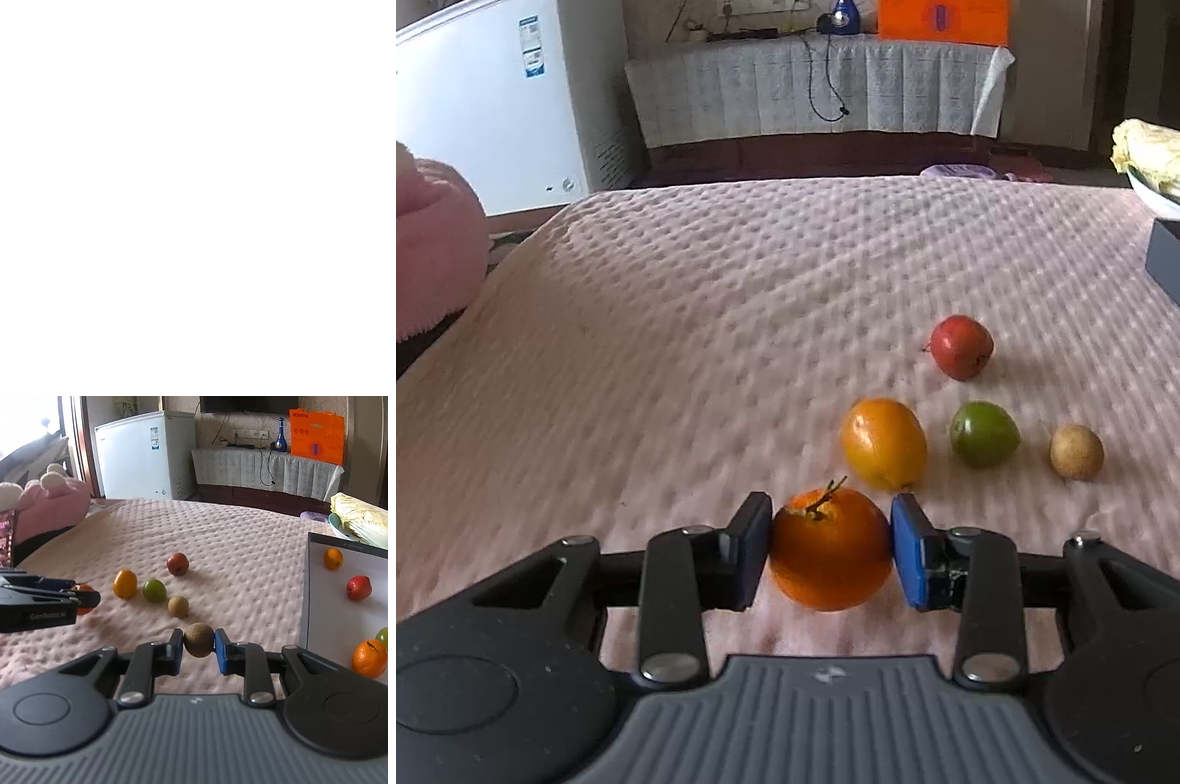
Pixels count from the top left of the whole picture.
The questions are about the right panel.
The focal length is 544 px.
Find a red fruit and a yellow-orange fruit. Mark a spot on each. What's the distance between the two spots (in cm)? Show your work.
Red fruit: at (961, 347), depth ≈ 25.8 cm
Yellow-orange fruit: at (883, 442), depth ≈ 20.6 cm
Difference in the image plane ≈ 5.8 cm
Depth difference = 25.8 - 20.6 = 5.2 cm
Straight-line distance = sqrt(difference in the image plane^2 + depth difference^2) = sqrt(5.8^2 + 5.2^2) = 7.8 cm
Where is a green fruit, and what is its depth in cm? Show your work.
Position in the image: (983, 434)
Edges: (955, 452), (1009, 414)
Size in pixels = sqrt((1009 - 955)^2 + (452 - 414)^2) = 66 px
Physical size ≈ 2.8 cm
Depth = focal length * physical size / size in pixels = 544 * 2.8 / 66 = 23.1 cm
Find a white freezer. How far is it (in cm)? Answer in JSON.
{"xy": [500, 76], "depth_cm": 126.0}
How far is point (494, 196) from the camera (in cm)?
153.1
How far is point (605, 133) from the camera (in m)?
1.604
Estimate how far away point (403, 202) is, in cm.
25.8
